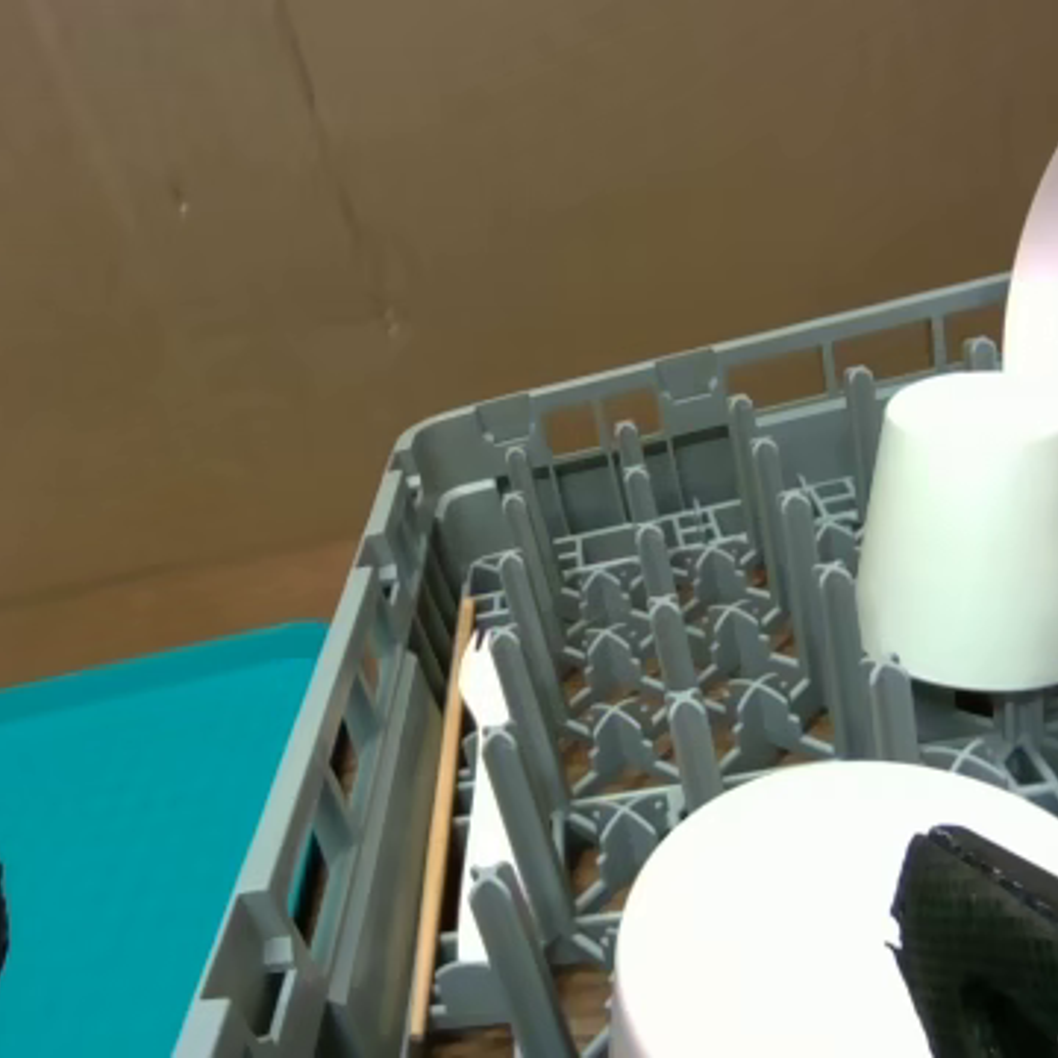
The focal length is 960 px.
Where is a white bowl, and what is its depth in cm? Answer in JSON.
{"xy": [977, 571], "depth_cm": 28.3}
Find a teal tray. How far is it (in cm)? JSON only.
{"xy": [110, 762], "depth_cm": 49.4}
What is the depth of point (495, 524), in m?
0.51
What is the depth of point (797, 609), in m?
0.36
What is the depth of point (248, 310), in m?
0.61
